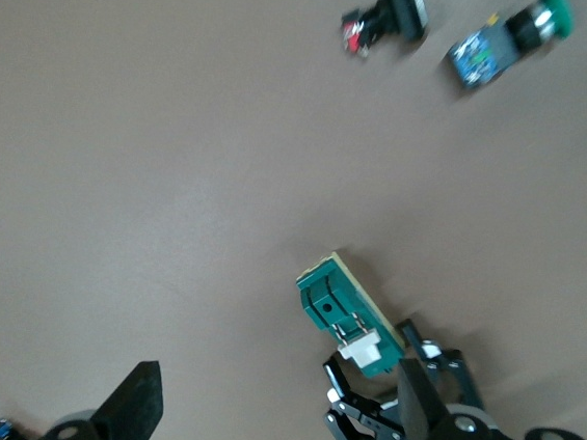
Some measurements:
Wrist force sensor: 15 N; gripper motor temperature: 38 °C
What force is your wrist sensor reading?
My wrist force sensor is reading 15 N.
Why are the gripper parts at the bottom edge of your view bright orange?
They aren't orange; they're black.
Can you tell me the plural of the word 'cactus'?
Cacti or cactuses
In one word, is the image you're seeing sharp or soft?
Soft
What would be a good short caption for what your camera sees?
Electrical parts on a plain grey surface
Checking: how far is the surface at x=371, y=317 from my camera right now? Use a full sentence.
The z-distance from the camera to the surface at x=371, y=317 is 0.366 m.
